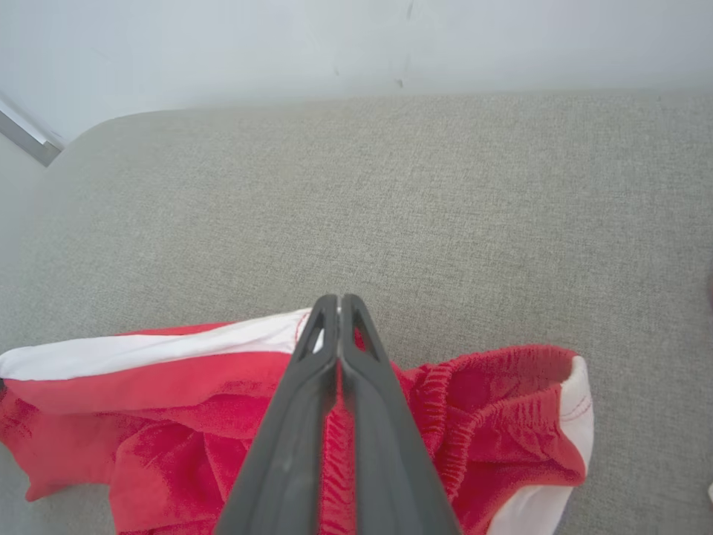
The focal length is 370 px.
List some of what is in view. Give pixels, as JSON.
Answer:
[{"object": "elastic waistband", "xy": [507, 387]}]

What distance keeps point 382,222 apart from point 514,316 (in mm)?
99

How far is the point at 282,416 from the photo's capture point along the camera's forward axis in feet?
0.21

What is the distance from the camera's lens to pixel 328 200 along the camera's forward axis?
26.5 cm

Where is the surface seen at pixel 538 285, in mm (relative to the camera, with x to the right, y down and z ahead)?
(95, 10, 191)

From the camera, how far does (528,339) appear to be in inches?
7.06

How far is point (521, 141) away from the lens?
25.1 cm

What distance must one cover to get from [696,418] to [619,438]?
0.03 m

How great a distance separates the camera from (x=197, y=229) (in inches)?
11.35

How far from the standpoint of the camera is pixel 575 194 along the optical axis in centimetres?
21.5

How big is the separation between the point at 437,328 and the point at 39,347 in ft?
0.83

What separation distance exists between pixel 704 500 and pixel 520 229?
0.14 meters

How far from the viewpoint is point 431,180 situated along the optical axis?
25.1 cm

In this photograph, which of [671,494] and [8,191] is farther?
[8,191]

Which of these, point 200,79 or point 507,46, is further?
point 200,79

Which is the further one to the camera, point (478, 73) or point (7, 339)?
point (478, 73)

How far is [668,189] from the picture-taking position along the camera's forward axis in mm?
201

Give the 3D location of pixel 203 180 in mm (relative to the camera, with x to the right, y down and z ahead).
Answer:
(-138, -79, 325)
